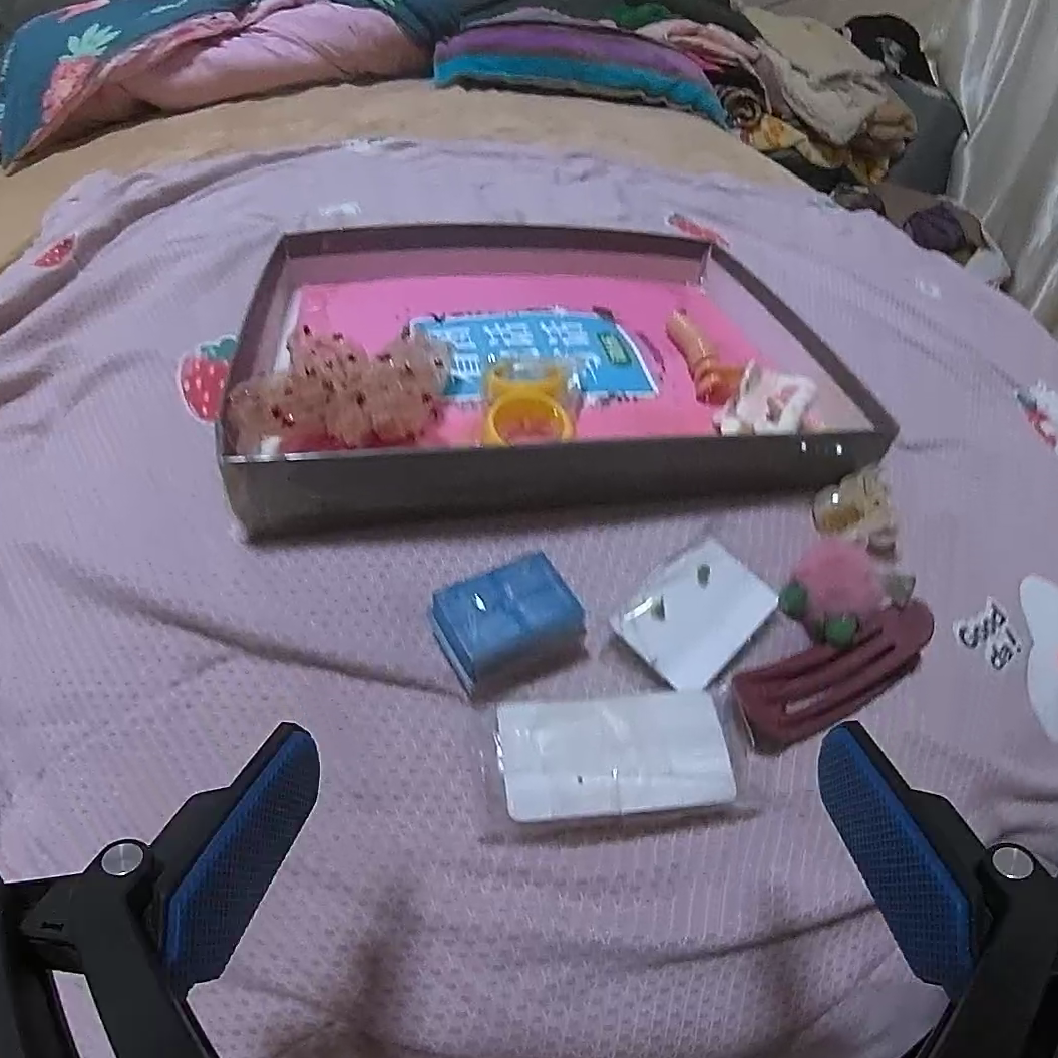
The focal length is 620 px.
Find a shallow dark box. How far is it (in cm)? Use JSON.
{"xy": [546, 484], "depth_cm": 23.3}
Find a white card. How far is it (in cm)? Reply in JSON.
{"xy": [697, 612], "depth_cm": 21.8}
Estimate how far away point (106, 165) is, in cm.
57.5
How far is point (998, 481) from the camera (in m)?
0.33
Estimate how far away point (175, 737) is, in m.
0.16
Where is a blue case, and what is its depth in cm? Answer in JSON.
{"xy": [508, 615], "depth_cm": 19.1}
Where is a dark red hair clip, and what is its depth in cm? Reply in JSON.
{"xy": [831, 675], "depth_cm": 22.0}
